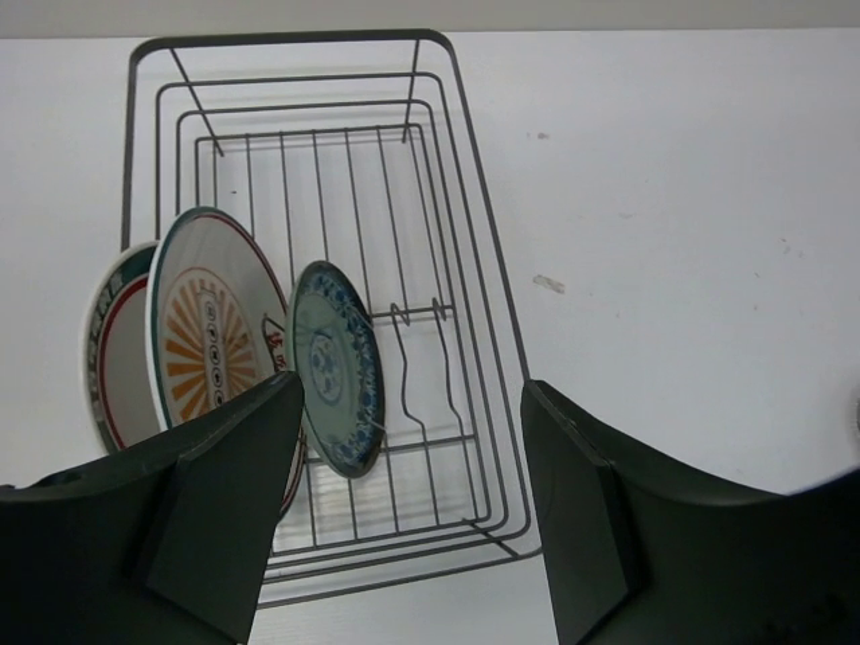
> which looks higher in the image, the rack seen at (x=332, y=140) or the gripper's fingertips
The rack seen at (x=332, y=140).
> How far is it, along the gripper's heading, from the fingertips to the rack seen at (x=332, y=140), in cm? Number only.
38.5
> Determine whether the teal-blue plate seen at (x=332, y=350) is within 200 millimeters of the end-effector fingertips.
Nope.
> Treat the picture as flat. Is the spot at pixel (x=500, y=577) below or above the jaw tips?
Below.
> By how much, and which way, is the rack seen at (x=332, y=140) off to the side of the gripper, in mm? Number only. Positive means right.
-93
